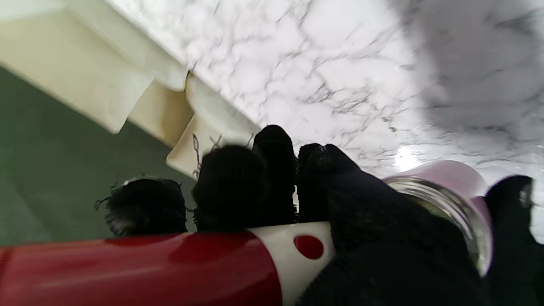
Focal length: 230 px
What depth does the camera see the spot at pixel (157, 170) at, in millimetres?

That's 559 mm.

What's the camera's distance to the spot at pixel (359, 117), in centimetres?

The spot at pixel (359, 117) sits about 35.8 cm away.

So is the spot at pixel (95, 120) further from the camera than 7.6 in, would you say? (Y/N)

Y

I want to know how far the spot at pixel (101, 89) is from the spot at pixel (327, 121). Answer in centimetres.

The distance is about 44.8 cm.

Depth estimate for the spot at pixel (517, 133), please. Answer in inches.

It's about 10.2 in away.

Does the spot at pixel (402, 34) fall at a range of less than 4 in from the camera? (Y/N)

N

